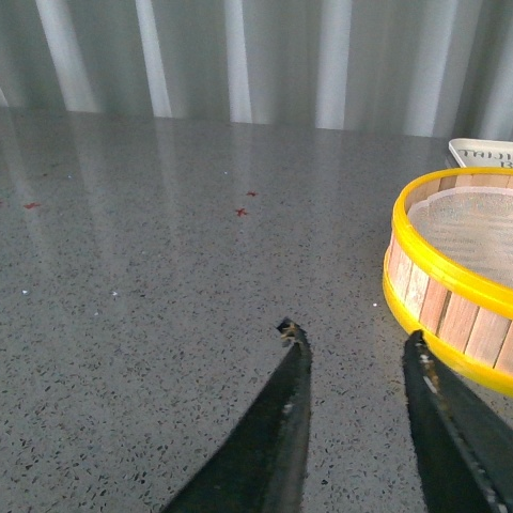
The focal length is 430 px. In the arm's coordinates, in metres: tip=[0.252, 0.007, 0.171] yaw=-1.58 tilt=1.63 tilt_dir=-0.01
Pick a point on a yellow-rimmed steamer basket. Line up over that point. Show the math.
Yellow-rimmed steamer basket: at (508, 342)
Where the gripper would land: below the picture
Error right in the picture: about 0.100 m
Error up in the picture: about 0.107 m
Picture right, in the arm's axes = (cos(yaw), sin(yaw)) = (cos(-1.58), sin(-1.58)) = (-0.009, -1.000)
Picture up, in the arm's axes = (-sin(yaw), cos(yaw)) = (1.000, -0.009)
Move = error right * picture right + error up * picture up = 0.100 * (-0.009, -1.000) + 0.107 * (1.000, -0.009) = (0.106, -0.101) m
New position = tip + move = (0.252, 0.007) + (0.106, -0.101) = (0.358, -0.094) m
Length of the move = sqrt(0.106^2 + (-0.101)^2) = 0.146 m
Lined up to begin with (within 0.02 m)? 0.146 >= 0.02, so no
